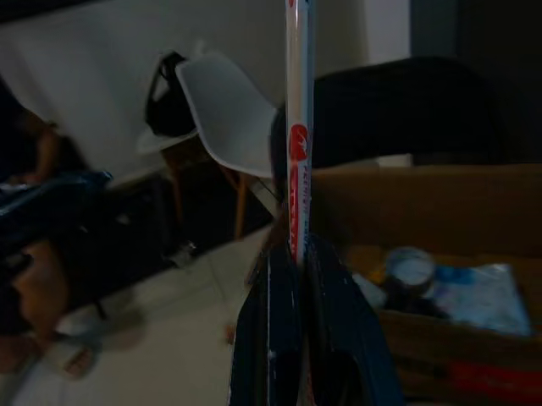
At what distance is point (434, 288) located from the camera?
1.597 feet

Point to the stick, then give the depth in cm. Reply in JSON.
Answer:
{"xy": [298, 127], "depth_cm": 8.6}

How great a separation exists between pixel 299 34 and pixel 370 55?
80.6 cm

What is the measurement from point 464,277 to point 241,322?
499 mm

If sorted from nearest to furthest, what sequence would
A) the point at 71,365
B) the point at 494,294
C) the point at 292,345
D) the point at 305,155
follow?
the point at 292,345 < the point at 305,155 < the point at 494,294 < the point at 71,365

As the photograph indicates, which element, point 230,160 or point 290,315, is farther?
point 230,160

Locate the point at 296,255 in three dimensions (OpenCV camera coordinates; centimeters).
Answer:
(0.7, 1.5, 9.1)

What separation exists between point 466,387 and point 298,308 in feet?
1.225

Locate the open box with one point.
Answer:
(423,220)

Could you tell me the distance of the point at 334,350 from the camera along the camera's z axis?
0.214ft

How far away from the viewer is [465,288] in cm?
47.1

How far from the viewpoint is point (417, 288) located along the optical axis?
1.587ft

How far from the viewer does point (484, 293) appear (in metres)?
0.457

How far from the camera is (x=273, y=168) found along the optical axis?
2.262ft

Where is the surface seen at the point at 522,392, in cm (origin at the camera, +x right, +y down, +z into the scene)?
(23.5, 18.0, 32.4)

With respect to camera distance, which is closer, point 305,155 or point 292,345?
point 292,345

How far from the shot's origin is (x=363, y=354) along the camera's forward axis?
65 mm

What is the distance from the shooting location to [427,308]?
46.0 cm

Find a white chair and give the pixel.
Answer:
(224, 111)

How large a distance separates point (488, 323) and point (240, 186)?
35.96 inches
